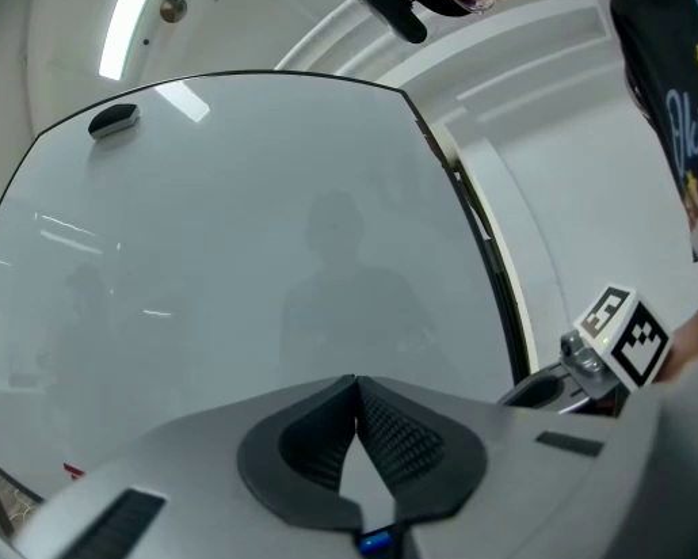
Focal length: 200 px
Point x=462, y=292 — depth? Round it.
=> Approximately 0.29 meters.
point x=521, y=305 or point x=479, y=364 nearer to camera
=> Point x=479, y=364.
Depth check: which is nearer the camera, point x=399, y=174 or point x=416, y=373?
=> Point x=416, y=373.
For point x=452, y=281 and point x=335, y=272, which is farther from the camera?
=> Point x=452, y=281.
